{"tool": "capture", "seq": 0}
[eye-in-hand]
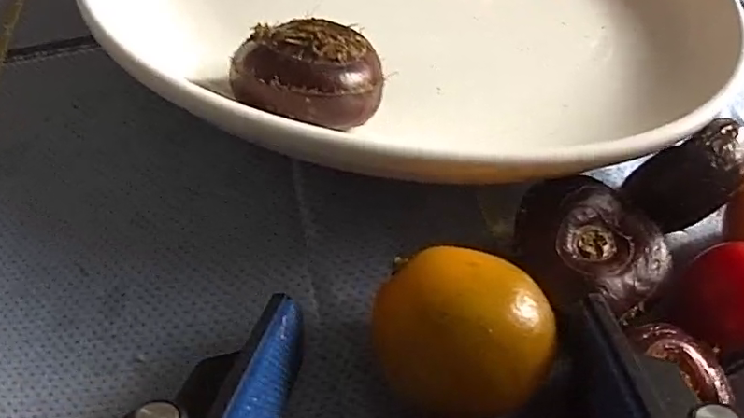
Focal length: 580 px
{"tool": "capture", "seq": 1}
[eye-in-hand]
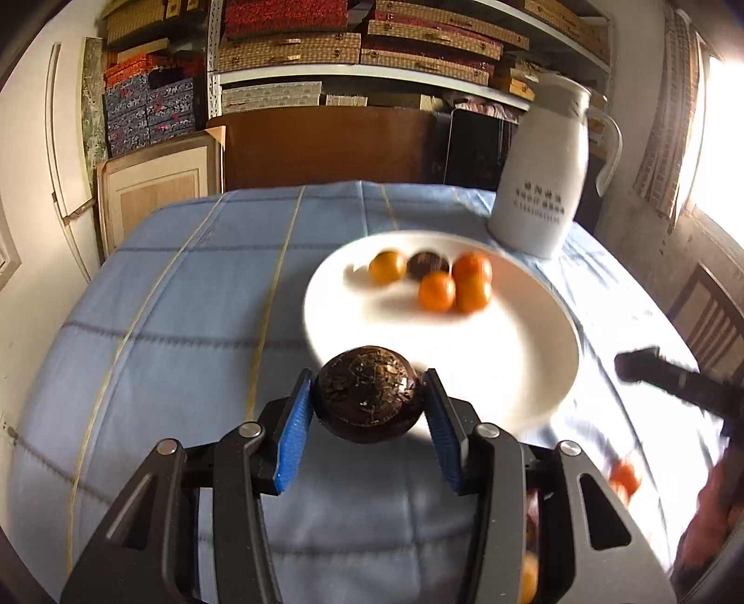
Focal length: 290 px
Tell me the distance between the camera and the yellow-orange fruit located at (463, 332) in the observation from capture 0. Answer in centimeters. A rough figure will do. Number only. 10
